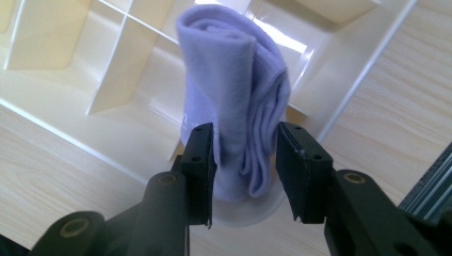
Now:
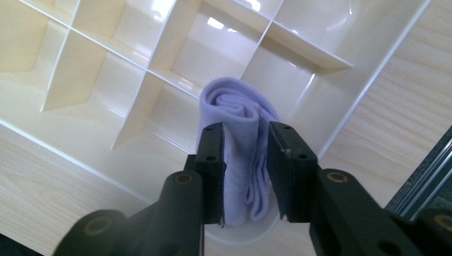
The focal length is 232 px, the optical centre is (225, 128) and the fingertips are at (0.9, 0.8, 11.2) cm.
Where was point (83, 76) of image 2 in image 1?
[60, 35]
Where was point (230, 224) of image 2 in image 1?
[223, 200]
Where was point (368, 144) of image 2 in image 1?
[389, 116]
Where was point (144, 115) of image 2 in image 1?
[130, 81]
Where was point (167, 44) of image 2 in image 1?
out of view
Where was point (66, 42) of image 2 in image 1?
out of view
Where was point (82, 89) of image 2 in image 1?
[60, 51]
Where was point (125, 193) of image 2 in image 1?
[111, 168]
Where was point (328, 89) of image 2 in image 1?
[341, 48]
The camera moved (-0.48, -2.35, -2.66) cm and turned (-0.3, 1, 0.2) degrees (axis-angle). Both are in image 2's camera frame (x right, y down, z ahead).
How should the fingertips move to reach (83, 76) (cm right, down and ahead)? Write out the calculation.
Same point in image 1: (60, 35)
Lens distortion: small
Corrected for the turn = (60, 35) rotated by (0.3, -1, -0.2) degrees = (53, 33)
Disparity in y = 33 - 76 = -43 px
Pixels from centre = 33 - 128 = -95 px
Depth = (focal length * move down - pixels from centre * move ahead) / disparity = (232 * (-2.35) - (-95) * (-2.66)) / (-43) = (-545.2 - 252.7) / (-43) = -797.9 / (-43) = 18.6 cm
Right of the camera = (x - centre x) * depth / focal length = (83 - 225) * 18.6 / 232 = -11.4 cm
Down from the camera = (y - centre y) * depth / focal length = (76 - 128) * 18.6 / 232 = -4.2 cm
From the fingertips = (right, down, depth) - fingertips = (-11.4, -4.2, 18.6) - (0.9, 0.8, 11.2) = (-12.3, -5.0, 7.4) cm
Between the fingers? no
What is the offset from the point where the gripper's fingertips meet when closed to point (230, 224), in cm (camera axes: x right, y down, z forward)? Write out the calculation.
Same point in image 1: (223, 200)
Lens distortion: small
Corrected for the turn = (223, 200) rotated by (0.3, -1, -0.2) degrees = (219, 199)
Disparity in y = 199 - 224 = -25 px
Pixels from centre = 199 - 128 = 71 px
Depth = (focal length * move down - pixels from centre * move ahead) / disparity = (232 * (-2.35) - 71 * (-2.66)) / (-25) = (-545.2 - (-188.86)) / (-25) = -356.34 / (-25) = 14.3 cm
Right of the camera = (x - centre x) * depth / focal length = (230 - 225) * 14.3 / 232 = 0.3 cm
Down from the camera = (y - centre y) * depth / focal length = (224 - 128) * 14.3 / 232 = 5.9 cm
From the fingertips = (right, down, depth) - fingertips = (0.3, 5.9, 14.3) - (0.9, 0.8, 11.2) = (-0.6, 5.1, 3.1) cm
Between the fingers? no
